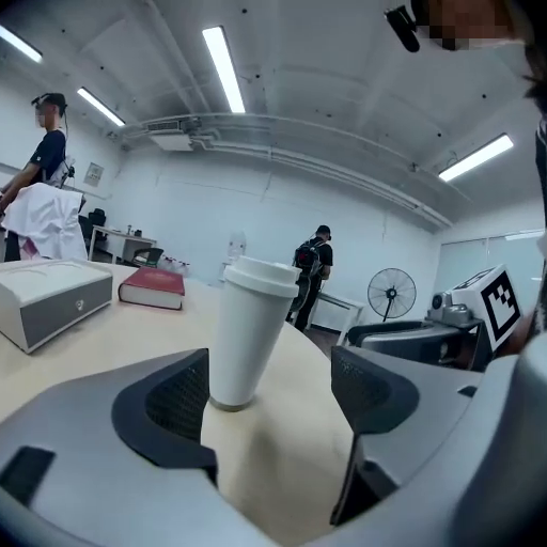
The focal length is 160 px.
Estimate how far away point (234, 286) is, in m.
0.171
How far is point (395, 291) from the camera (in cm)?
226.1
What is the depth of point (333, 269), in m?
2.870
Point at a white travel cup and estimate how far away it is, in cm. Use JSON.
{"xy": [260, 291], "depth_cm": 16.3}
